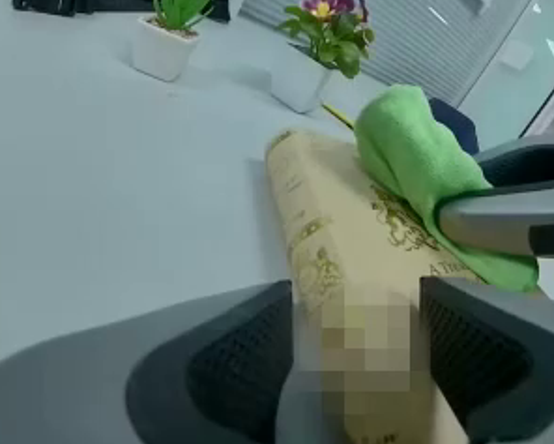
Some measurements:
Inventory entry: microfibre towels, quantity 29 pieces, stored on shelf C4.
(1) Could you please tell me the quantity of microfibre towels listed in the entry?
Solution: The entry lists 29 pieces.
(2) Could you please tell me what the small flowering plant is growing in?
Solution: A white pot
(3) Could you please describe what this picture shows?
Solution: A gripper holds a green cloth against a cream book with gold decoration on a pale table, with another gripper's jaws in the foreground and two potted plants behind.
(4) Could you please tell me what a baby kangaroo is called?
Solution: A joey
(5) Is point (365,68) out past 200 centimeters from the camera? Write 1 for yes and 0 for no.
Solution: 0
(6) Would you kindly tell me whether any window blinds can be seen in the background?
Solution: Yes, there are blinds in the background.
